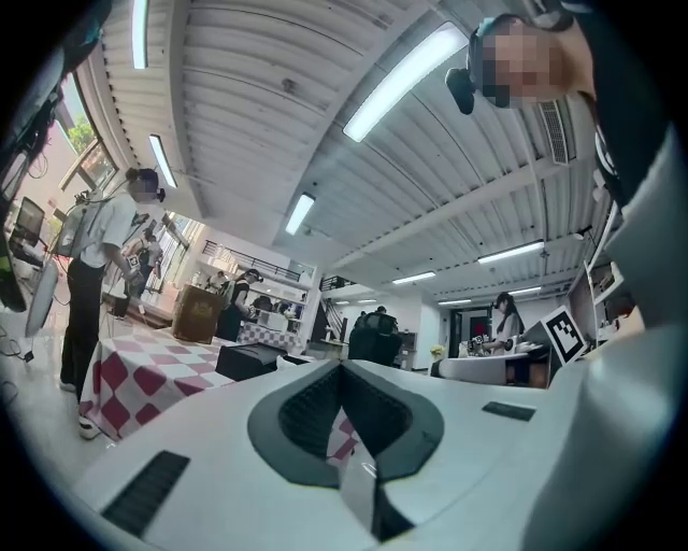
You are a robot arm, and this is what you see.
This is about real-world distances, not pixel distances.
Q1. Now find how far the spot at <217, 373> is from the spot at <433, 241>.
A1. Approximately 357 cm.

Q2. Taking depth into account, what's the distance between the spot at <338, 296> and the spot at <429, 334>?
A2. My estimate is 351 cm.

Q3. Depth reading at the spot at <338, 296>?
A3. I'd say 541 cm.

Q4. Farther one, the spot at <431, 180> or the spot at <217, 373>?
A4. The spot at <431, 180>, I'd say.

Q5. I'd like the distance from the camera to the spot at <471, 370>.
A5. Looks like 13 cm.

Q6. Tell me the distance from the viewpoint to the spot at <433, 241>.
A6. Looks like 303 cm.

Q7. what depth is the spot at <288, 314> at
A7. Around 240 cm.

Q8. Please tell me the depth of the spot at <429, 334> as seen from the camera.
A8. 520 cm from the camera.

